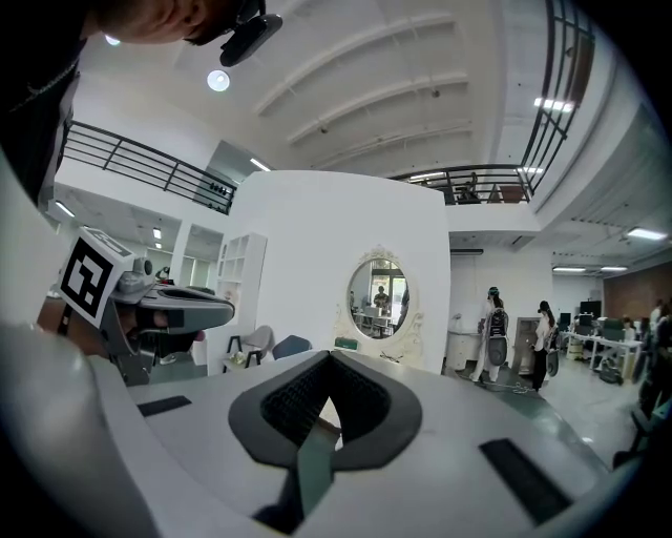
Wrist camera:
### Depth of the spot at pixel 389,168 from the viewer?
4.61 m

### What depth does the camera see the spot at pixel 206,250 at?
3.49 m

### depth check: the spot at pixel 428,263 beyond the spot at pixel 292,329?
No

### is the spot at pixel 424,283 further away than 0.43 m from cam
Yes

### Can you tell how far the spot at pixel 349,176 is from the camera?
1.44 m

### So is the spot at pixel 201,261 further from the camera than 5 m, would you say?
No

